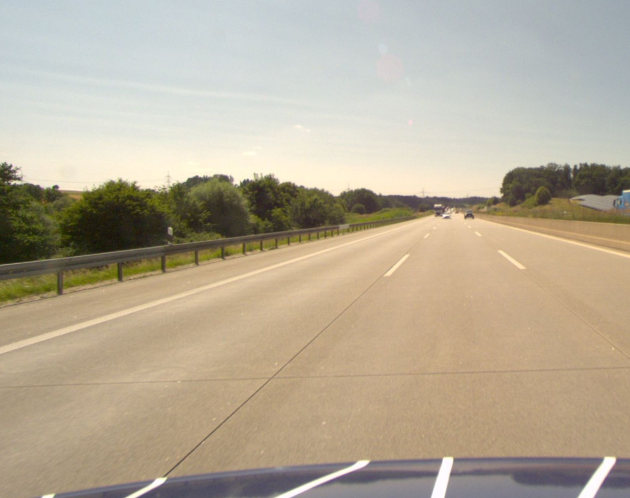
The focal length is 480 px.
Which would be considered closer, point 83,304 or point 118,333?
point 118,333

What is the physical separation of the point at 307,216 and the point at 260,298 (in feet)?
178

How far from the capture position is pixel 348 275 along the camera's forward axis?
13401 millimetres

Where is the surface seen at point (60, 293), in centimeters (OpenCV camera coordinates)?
(-556, 98, 1338)

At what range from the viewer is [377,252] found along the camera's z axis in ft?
68.5

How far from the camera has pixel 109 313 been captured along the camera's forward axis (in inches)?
412

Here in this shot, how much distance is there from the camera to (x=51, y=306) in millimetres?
11898

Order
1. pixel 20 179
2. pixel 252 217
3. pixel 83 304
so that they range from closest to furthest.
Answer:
pixel 83 304, pixel 20 179, pixel 252 217

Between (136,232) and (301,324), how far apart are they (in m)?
47.7

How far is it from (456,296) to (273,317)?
3.37 meters

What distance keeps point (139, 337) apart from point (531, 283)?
7.30m

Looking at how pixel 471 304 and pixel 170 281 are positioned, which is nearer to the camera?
pixel 471 304

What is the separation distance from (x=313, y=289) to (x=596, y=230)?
13347 millimetres

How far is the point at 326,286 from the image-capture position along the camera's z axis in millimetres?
11637

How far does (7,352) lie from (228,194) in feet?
199

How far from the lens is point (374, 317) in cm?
786

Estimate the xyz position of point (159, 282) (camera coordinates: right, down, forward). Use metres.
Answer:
(-3.95, 0.86, 14.97)

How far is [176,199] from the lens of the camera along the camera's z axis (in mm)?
63983

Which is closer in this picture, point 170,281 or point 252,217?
point 170,281

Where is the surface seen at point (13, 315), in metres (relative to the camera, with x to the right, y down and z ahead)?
(-5.32, 1.20, 11.05)

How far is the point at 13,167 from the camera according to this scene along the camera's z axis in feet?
181

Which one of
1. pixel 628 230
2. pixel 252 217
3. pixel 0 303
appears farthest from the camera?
pixel 252 217

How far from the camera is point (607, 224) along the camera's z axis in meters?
17.2
